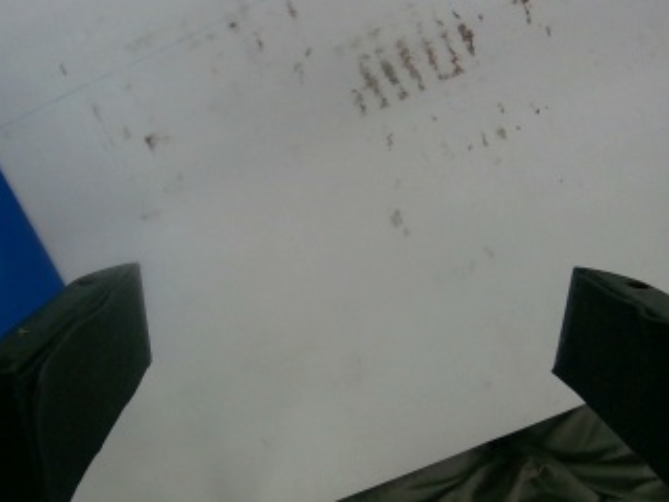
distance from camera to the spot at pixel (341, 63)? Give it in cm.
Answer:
24.5 cm
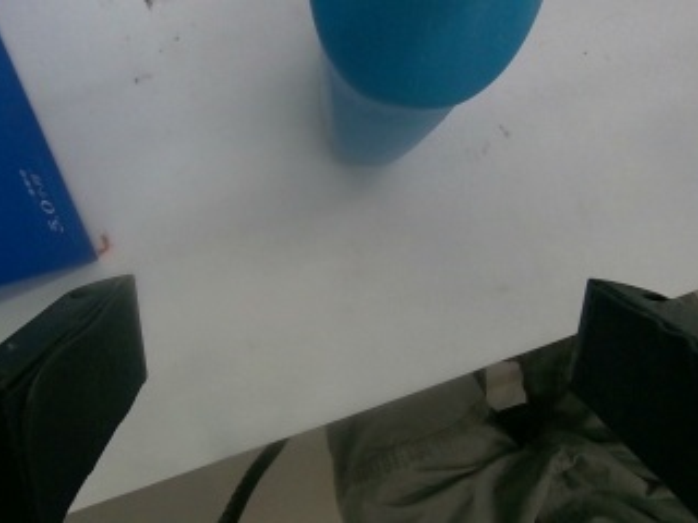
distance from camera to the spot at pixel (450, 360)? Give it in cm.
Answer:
28.1 cm
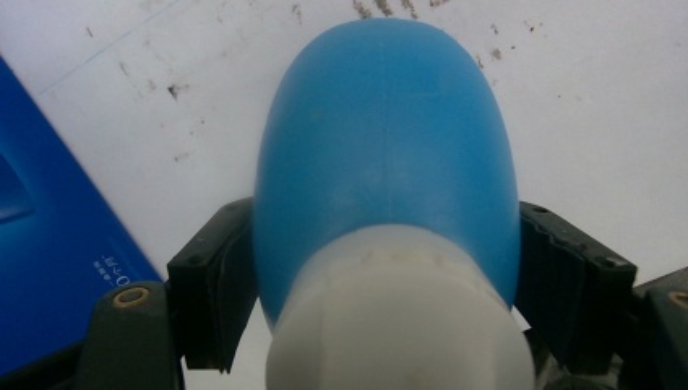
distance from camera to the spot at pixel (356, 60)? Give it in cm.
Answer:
8.1 cm
